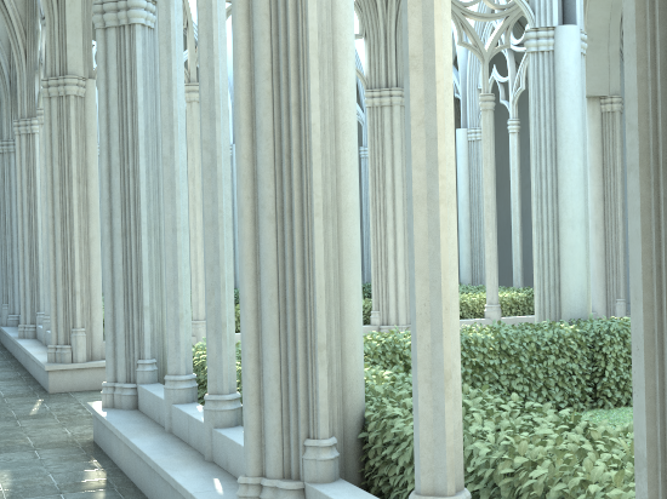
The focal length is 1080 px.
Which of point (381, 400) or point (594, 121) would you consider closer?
point (381, 400)

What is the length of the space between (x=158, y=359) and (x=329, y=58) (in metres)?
5.01

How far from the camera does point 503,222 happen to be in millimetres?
28844

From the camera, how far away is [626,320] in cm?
1134

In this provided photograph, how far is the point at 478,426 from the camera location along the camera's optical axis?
4900 mm

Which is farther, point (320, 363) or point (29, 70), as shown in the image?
point (29, 70)

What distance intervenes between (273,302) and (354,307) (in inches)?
18.2

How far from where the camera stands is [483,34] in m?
21.0

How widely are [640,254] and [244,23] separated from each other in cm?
362

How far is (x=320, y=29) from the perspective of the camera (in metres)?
5.49

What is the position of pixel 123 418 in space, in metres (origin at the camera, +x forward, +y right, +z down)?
(9.27, -1.79, 1.44)

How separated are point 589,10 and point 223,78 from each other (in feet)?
36.1

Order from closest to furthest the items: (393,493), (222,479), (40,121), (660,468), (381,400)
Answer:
1. (660,468)
2. (393,493)
3. (381,400)
4. (222,479)
5. (40,121)

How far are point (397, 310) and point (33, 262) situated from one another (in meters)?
6.60

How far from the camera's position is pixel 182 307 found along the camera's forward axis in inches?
332

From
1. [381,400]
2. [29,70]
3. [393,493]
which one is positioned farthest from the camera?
[29,70]

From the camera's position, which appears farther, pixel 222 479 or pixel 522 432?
pixel 222 479

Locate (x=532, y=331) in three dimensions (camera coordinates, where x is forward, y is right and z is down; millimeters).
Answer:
(10330, 1934, 793)

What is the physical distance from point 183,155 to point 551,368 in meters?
4.22

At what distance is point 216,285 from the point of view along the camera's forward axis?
7.25 m

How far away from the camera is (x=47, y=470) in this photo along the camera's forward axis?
8947 millimetres

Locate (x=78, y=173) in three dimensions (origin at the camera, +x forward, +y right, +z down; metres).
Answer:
(14.13, -3.30, -0.98)

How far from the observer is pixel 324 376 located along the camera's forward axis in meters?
5.44
